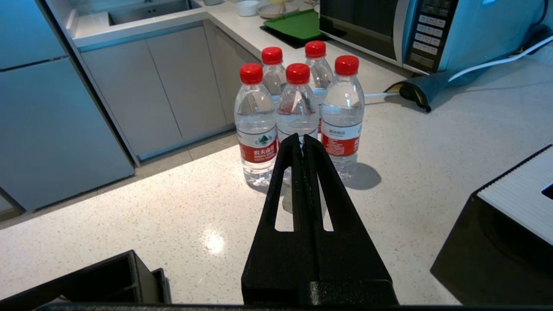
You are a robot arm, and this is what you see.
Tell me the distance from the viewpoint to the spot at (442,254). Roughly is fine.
Close to 32 cm.
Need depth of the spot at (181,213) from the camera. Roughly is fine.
Around 46 cm.
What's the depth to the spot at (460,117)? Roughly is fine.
58 cm, roughly.
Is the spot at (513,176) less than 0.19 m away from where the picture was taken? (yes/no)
no
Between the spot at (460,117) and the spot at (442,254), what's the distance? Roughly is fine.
approx 37 cm
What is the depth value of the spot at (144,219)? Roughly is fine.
The camera is 46 cm from the spot at (144,219).
